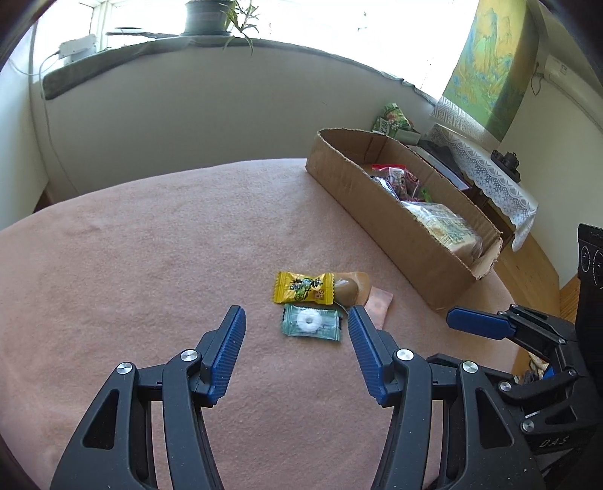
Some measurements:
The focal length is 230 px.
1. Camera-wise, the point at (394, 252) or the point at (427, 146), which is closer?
The point at (394, 252), by the look of it.
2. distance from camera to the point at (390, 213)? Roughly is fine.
Depth: 21cm.
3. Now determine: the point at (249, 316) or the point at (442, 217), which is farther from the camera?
The point at (442, 217) lies farther out.
